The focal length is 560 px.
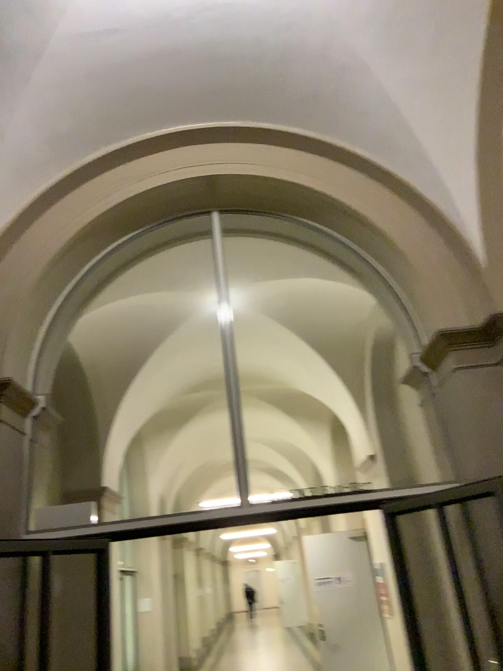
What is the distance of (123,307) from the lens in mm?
4531

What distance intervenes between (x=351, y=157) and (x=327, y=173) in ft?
0.62

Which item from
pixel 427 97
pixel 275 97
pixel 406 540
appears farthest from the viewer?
pixel 275 97

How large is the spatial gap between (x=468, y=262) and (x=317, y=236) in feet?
4.30

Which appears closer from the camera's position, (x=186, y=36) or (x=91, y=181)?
(x=186, y=36)

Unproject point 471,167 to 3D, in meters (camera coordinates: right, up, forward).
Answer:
(1.32, 0.96, 3.33)

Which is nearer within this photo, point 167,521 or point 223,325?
point 167,521

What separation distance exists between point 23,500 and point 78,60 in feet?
8.26

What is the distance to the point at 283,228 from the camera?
14.6ft

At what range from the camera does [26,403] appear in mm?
3357

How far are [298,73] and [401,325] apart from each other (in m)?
2.04

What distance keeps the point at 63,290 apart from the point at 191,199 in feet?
3.66

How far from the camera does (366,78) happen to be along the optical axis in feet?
10.9

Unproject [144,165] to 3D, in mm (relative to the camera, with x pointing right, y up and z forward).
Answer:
(-742, 1141, 3902)

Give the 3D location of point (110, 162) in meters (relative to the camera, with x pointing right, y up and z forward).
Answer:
(-0.95, 1.13, 3.80)

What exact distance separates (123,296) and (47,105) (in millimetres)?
1635

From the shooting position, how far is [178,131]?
12.5 feet

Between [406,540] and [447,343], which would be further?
[447,343]

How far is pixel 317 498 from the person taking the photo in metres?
3.30

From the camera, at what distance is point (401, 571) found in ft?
10.1

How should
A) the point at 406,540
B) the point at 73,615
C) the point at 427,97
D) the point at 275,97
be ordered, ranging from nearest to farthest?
the point at 73,615 < the point at 406,540 < the point at 427,97 < the point at 275,97

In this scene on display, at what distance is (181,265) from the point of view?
463cm

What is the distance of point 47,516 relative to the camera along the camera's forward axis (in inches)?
130
